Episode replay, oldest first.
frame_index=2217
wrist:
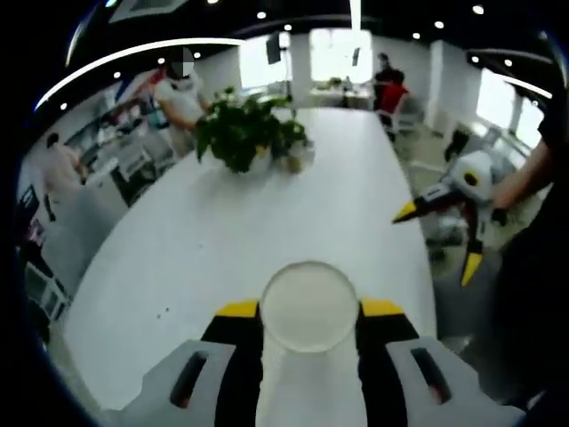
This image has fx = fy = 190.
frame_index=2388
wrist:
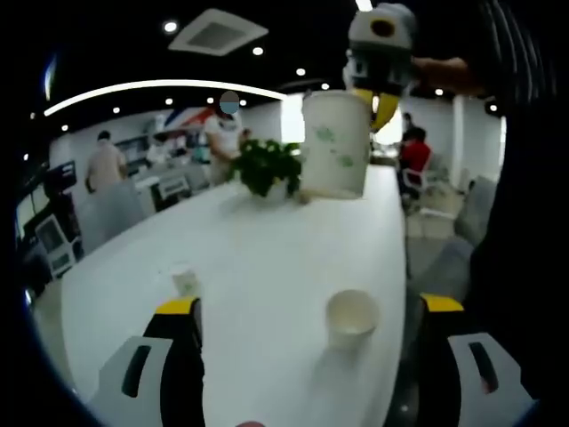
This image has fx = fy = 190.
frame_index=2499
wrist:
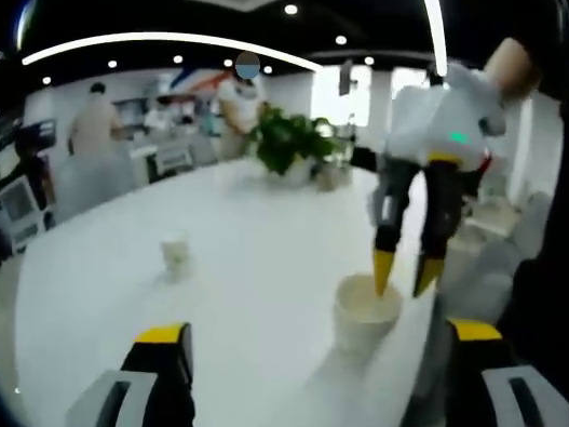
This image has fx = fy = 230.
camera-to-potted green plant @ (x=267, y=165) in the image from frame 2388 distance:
719 mm
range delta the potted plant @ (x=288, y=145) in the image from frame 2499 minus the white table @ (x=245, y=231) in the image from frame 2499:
217 mm
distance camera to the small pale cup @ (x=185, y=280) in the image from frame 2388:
316 mm
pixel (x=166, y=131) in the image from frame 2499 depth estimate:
2650 mm
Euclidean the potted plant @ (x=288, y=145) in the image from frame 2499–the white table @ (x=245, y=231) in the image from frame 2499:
374 mm
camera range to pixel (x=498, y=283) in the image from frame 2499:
202 mm
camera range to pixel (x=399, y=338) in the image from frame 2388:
252 mm
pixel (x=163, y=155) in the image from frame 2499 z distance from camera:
2525 mm
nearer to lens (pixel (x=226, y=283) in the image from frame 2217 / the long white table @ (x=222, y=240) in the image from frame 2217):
pixel (x=226, y=283) in the image from frame 2217
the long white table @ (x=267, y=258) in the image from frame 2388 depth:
496 mm
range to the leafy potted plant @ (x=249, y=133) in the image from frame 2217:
508 mm
